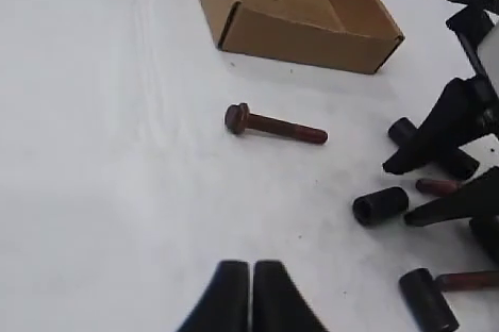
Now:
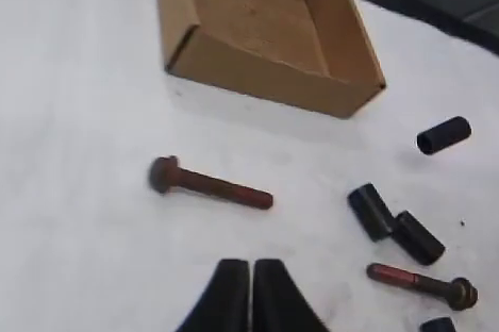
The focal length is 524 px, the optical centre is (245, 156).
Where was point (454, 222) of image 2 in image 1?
[485, 149]
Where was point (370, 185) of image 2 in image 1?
[405, 118]
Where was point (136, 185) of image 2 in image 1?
[217, 130]
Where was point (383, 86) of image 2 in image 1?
[402, 38]
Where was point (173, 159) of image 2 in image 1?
[244, 105]
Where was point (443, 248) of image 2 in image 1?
[477, 164]
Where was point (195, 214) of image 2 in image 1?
[265, 150]
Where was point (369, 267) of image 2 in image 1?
[417, 182]
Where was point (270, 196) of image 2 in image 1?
[325, 133]
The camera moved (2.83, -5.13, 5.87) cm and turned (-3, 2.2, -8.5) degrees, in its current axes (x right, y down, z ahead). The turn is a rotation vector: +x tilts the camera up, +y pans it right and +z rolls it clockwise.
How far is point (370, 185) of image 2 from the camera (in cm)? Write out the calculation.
Match in image 1: (405, 118)
Lens distortion: small
Corrected for the turn = (405, 118) rotated by (3, -2.2, 8.5) degrees = (390, 113)
Parallax in y = 113 − 185 = -72 px
Pixels from centre = 113 − 156 = -43 px
Depth = (focal length × move down − pixels from centre × move ahead) ÷ parallax = (524 × (-5.13) − (-43) × 5.87) ÷ (-72) = (-2688.12 − (-252.41)) ÷ (-72) = -2435.71 ÷ (-72) = 33.8 cm
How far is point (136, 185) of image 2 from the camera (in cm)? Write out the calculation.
Match in image 1: (217, 130)
Lens distortion: small
Corrected for the turn = (217, 130) rotated by (3, -2.2, 8.5) degrees = (203, 97)
Parallax in y = 97 − 185 = -88 px
Pixels from centre = 97 − 156 = -59 px
Depth = (focal length × move down − pixels from centre × move ahead) ÷ parallax = (524 × (-5.13) − (-59) × 5.87) ÷ (-88) = (-2688.12 − (-346.33)) ÷ (-88) = -2341.79 ÷ (-88) = 26.6 cm
